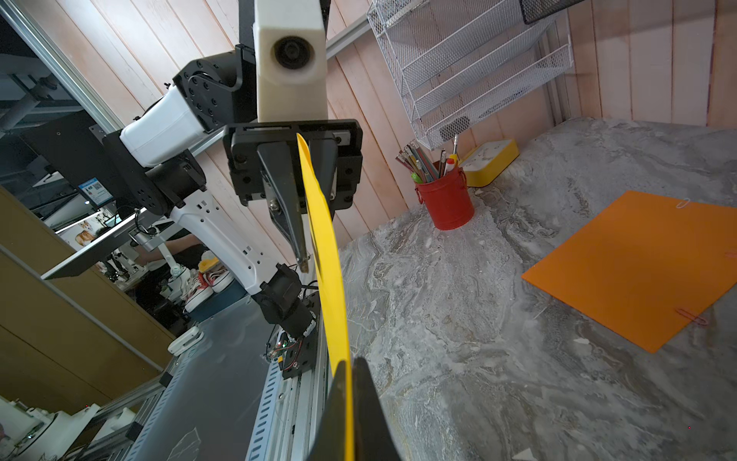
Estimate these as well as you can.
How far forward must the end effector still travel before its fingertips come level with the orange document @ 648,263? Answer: 20 centimeters ahead.
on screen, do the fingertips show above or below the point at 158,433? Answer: In the image, the fingertips are above the point at 158,433.
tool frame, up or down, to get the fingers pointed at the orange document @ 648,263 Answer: Move the gripper down.
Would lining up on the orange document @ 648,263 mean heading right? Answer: yes
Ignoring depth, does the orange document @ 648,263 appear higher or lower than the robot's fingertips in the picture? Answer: In the picture, the orange document @ 648,263 appears higher than the robot's fingertips.
